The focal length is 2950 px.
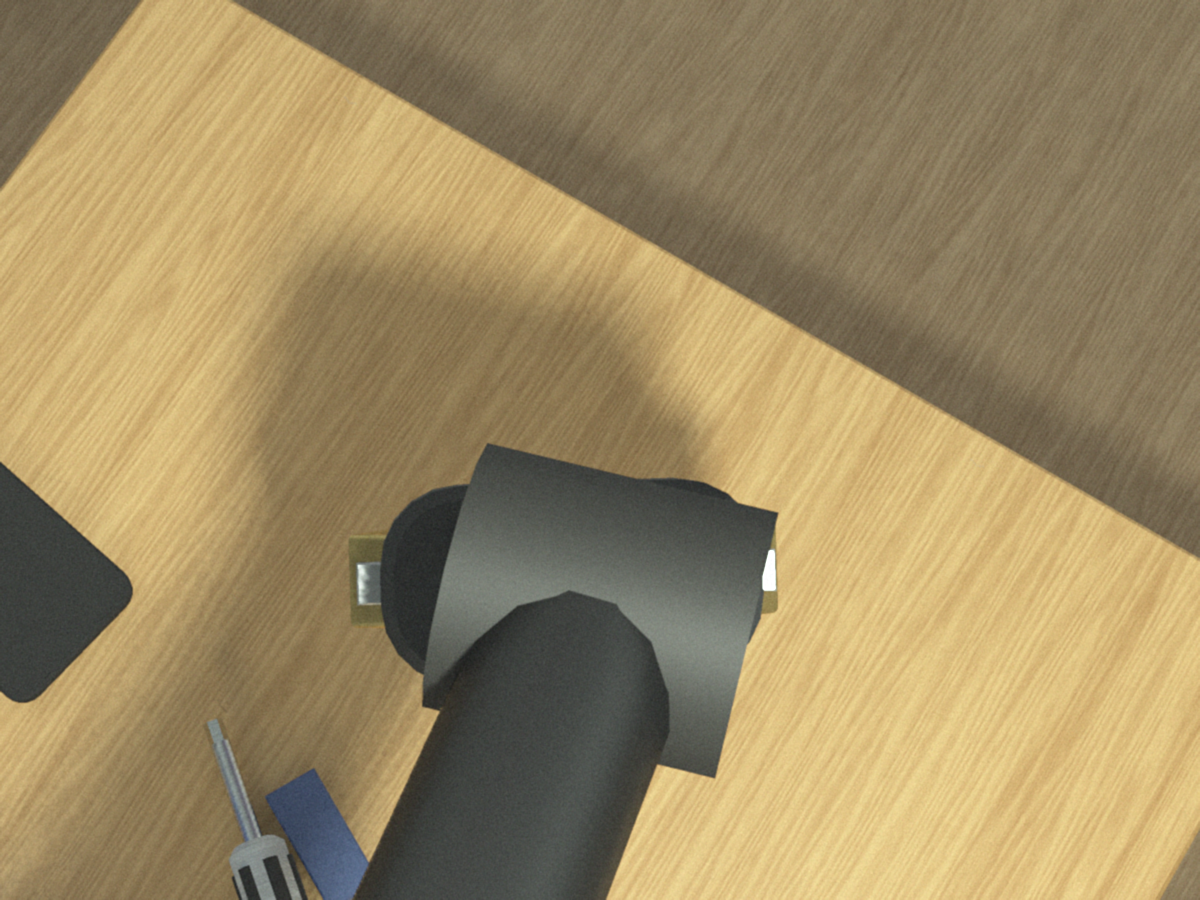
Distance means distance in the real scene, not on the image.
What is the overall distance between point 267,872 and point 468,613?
565 millimetres

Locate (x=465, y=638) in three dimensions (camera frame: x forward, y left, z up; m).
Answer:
(0.657, 0.030, -0.042)

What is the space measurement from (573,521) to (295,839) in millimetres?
582

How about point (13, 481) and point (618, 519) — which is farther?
point (13, 481)

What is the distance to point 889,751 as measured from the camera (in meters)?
1.239

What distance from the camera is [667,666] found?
0.654m

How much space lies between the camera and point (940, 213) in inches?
92.36

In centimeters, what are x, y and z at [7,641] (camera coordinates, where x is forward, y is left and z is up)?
(124.1, 25.0, -8.1)

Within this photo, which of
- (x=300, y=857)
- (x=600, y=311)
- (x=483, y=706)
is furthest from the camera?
(x=600, y=311)

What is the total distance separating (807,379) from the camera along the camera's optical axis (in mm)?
1291

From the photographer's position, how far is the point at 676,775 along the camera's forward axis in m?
1.235

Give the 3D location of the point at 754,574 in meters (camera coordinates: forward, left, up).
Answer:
(0.657, -0.034, -0.028)

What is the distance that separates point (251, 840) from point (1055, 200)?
1.306 metres

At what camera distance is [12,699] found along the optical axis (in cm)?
123.6

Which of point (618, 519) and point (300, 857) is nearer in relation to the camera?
point (618, 519)

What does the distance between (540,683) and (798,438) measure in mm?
660

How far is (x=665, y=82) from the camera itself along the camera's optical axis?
2379mm

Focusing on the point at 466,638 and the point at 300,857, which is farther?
the point at 300,857

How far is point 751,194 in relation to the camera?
7.707ft

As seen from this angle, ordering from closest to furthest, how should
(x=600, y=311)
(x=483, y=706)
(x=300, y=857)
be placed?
(x=483, y=706), (x=300, y=857), (x=600, y=311)

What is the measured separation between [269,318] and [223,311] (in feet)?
0.068

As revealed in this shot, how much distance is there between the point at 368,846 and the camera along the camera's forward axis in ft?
4.016

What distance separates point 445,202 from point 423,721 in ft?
0.777
